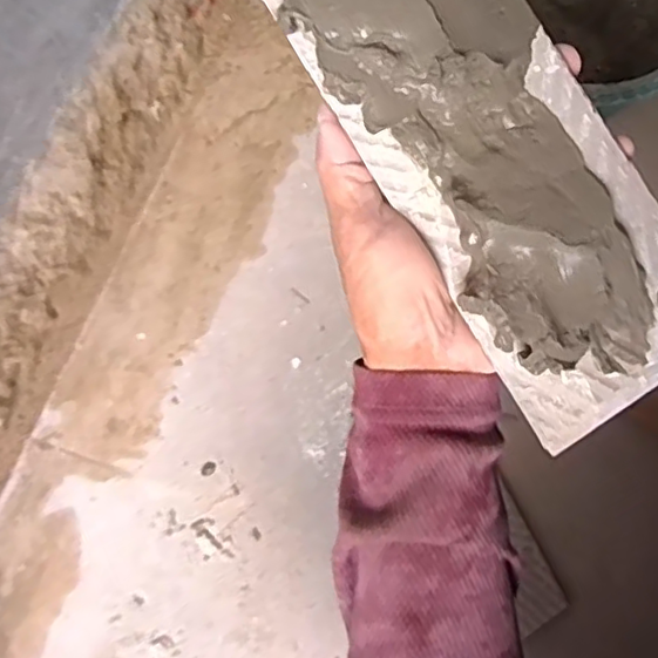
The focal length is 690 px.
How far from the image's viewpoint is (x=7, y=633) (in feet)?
2.388

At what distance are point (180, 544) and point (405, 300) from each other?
494mm

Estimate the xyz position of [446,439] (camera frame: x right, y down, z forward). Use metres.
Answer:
(0.052, 0.041, 0.292)

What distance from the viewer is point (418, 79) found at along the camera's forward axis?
0.265 metres

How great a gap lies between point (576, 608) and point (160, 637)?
1.137 ft

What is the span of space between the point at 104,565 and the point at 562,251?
58.0 cm

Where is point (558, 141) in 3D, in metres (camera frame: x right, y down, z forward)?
(0.096, -0.078, 0.265)

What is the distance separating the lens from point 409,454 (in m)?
0.294

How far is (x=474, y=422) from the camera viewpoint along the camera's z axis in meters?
0.298

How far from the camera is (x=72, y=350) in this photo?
2.549 feet

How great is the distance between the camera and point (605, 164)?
265mm

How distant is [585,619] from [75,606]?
0.432 metres

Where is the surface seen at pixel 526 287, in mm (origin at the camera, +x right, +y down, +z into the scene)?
(80, -17, 269)

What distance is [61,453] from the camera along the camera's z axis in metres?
0.744

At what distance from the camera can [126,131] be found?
2.432 feet

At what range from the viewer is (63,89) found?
24.15 inches
